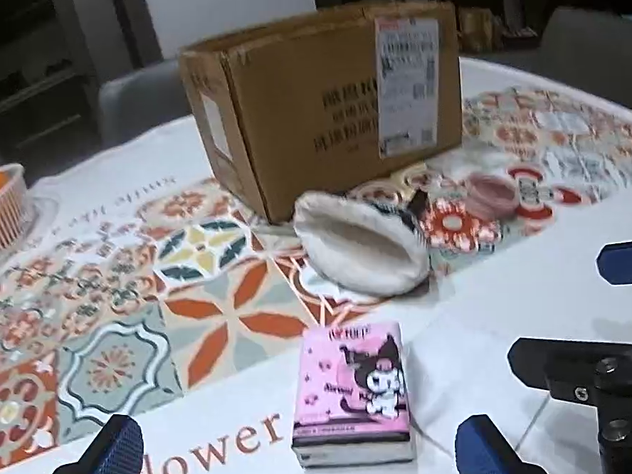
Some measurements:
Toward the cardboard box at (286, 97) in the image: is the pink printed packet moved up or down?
up

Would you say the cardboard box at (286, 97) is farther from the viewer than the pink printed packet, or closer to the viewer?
farther

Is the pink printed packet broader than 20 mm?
yes

